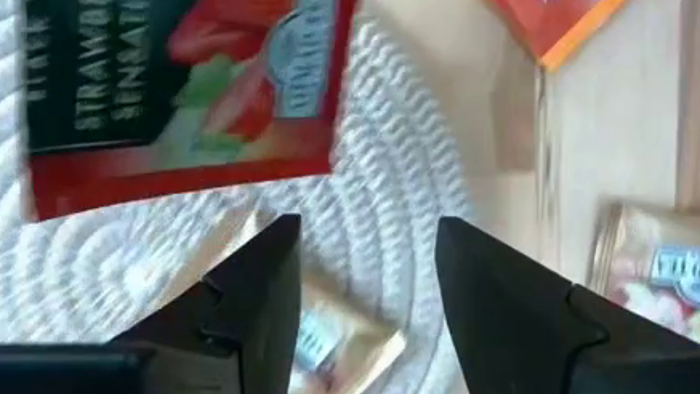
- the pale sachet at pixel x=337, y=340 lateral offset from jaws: left: 0.009 meters
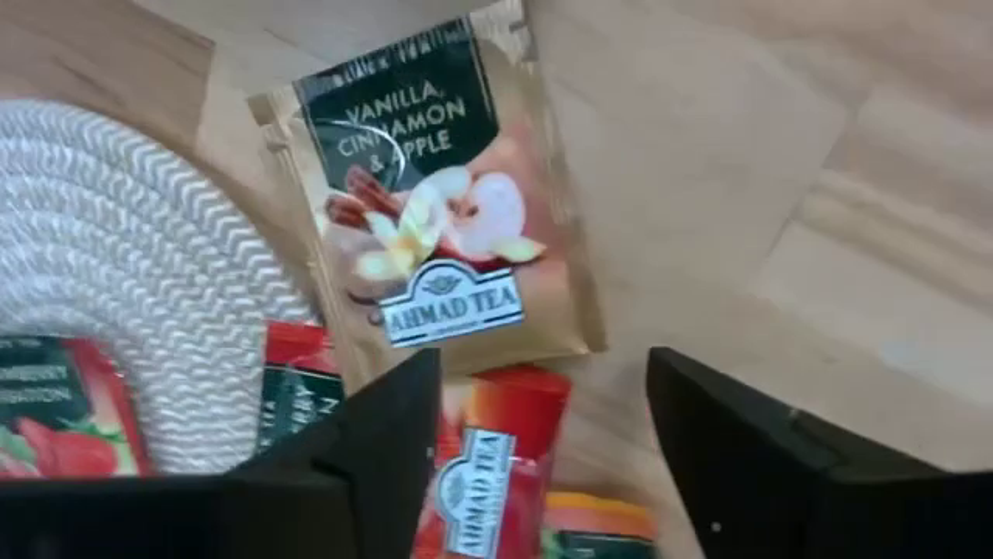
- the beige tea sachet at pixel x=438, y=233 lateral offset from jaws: left: 0.026 meters
